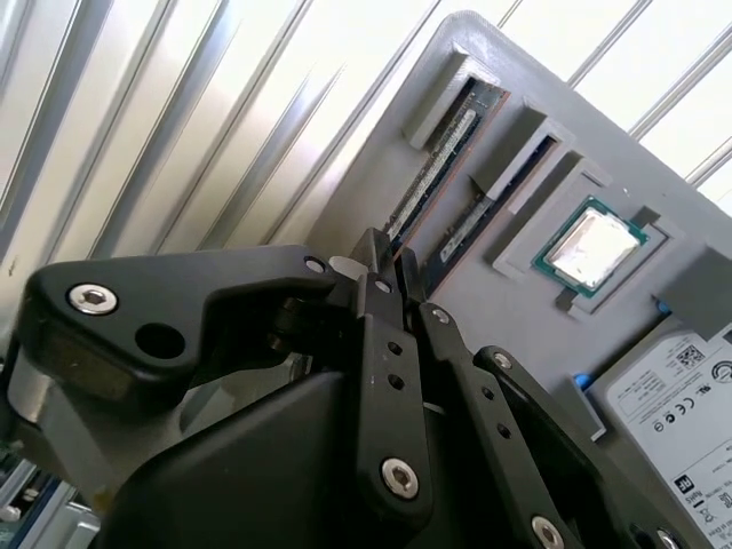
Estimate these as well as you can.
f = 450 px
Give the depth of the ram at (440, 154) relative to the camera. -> Approx. 5.8 in.
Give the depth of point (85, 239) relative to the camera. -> Approx. 8.2 in.
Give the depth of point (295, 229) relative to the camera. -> Approx. 8.1 in.
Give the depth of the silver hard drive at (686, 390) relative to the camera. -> Approx. 7.8 in.
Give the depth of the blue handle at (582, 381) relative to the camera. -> Approx. 9.6 in.
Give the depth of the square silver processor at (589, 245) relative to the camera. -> Approx. 7.7 in.
